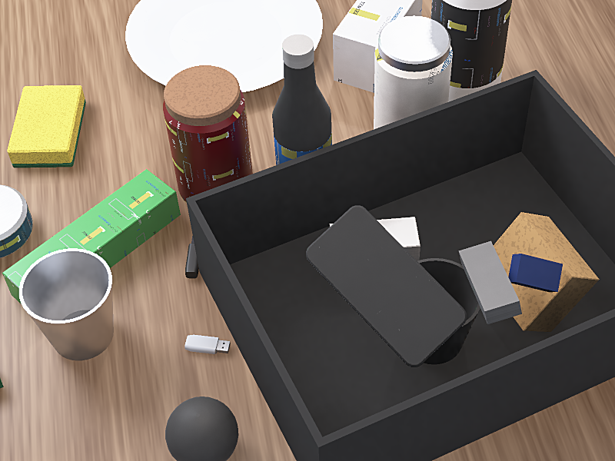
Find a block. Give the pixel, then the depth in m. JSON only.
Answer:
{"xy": [535, 273], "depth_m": 1.003}

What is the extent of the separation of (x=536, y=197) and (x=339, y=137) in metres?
0.24

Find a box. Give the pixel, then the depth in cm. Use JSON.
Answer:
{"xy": [364, 38], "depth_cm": 126.7}

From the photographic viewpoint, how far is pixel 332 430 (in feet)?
3.37

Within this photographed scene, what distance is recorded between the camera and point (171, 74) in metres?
1.33

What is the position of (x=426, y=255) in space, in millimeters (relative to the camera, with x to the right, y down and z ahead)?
(126, 26, 1154)

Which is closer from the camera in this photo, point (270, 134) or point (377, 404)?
point (377, 404)

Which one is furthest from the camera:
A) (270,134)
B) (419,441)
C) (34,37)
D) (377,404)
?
(34,37)

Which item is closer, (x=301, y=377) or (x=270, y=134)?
(x=301, y=377)

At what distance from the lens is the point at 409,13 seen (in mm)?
1306

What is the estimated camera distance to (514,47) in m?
1.36

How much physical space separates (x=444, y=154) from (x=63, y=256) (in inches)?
16.49

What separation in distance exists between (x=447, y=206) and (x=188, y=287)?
0.971 feet

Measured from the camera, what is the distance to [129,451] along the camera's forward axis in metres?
1.02

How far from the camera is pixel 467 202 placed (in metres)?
1.20

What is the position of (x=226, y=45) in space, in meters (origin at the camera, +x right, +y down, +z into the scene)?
(-0.102, -0.233, 1.374)

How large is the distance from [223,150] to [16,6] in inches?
19.03

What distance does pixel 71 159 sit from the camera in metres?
1.25

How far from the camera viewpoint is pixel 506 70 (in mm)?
1334
